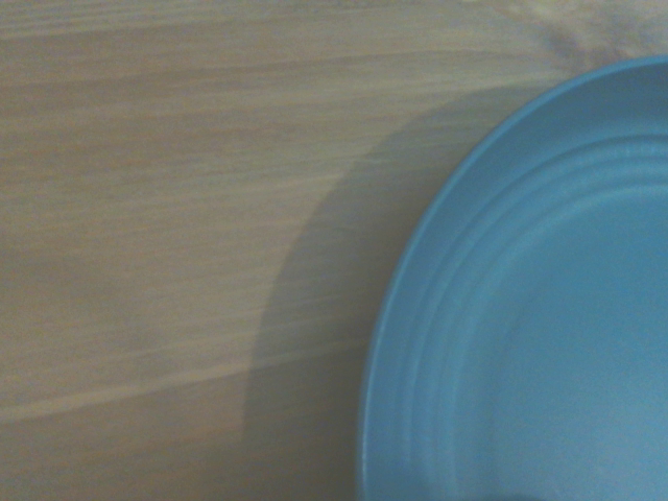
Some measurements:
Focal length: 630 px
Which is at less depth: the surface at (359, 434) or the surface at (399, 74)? the surface at (359, 434)
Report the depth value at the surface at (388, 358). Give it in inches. 5.3 inches
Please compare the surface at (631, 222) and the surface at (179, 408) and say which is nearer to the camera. the surface at (179, 408)
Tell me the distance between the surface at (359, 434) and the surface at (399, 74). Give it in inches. 4.0 inches
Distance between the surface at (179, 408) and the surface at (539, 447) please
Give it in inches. 3.4 inches
